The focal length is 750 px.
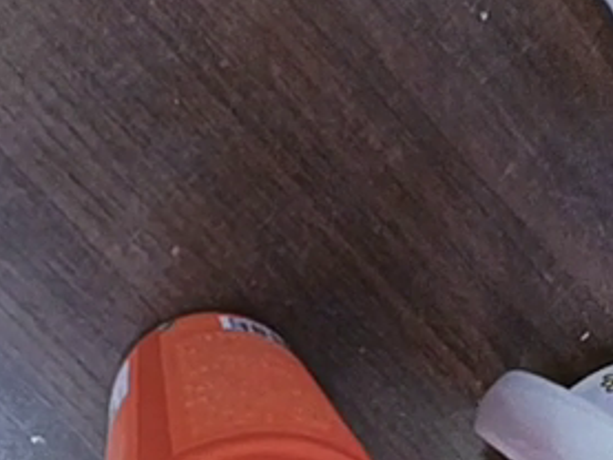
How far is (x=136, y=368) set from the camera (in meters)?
0.168

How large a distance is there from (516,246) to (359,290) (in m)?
0.048

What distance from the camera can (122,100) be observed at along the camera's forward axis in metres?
0.180

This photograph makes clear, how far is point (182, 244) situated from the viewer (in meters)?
0.188

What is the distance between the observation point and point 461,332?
0.209 metres

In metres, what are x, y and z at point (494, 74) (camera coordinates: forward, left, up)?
(0.201, -0.052, 0.043)

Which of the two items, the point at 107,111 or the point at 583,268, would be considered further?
the point at 583,268

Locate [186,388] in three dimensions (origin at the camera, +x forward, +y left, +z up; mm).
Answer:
(138, 22, -30)

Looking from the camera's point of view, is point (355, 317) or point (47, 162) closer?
point (47, 162)

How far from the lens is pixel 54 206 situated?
180 millimetres

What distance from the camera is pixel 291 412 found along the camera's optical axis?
4.98 inches

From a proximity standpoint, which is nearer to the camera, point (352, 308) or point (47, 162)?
point (47, 162)

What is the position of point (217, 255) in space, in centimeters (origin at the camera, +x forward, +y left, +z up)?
(19.1, 2.3, -0.6)

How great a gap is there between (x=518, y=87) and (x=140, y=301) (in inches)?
4.66

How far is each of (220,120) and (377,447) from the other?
0.101m

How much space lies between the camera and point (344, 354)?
20.2cm

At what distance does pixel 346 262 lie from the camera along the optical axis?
19.9 centimetres

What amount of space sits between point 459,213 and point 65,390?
11.6 cm

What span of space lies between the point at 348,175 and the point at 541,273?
6.5 centimetres

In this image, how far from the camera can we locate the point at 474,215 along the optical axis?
20.5cm

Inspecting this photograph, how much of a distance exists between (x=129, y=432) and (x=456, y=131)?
0.118 m
